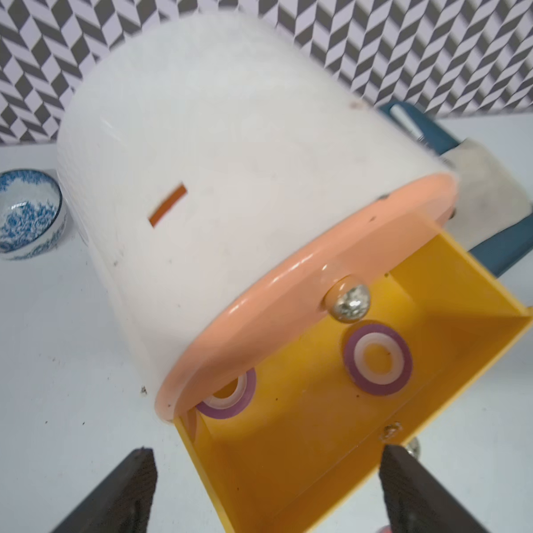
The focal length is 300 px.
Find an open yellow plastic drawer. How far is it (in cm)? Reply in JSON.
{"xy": [309, 415], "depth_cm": 24.2}
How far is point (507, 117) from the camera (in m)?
0.516
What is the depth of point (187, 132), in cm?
14.5
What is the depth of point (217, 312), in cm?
11.8
